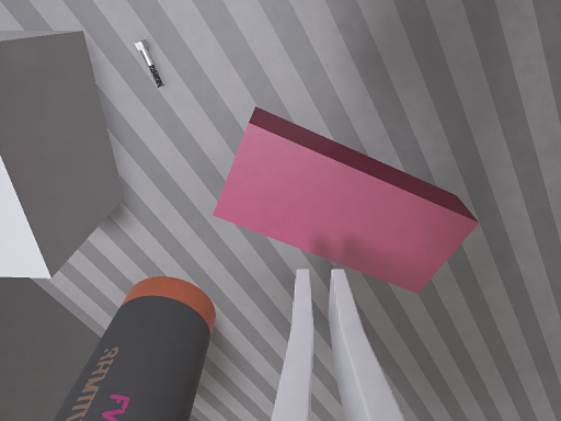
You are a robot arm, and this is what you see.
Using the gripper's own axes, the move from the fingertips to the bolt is 65 millimeters left, 67 millimeters up and 54 millimeters forward.
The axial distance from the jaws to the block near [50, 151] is 19 millimeters.
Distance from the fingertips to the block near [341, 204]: 38 millimeters.
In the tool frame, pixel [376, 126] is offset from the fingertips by 26 millimeters right, 42 millimeters up and 55 millimeters forward.
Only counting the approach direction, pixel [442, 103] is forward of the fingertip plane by 55 millimeters.
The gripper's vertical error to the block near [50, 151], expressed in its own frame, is 43 millimeters up.
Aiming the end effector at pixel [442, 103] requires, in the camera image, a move up.
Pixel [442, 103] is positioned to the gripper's right.
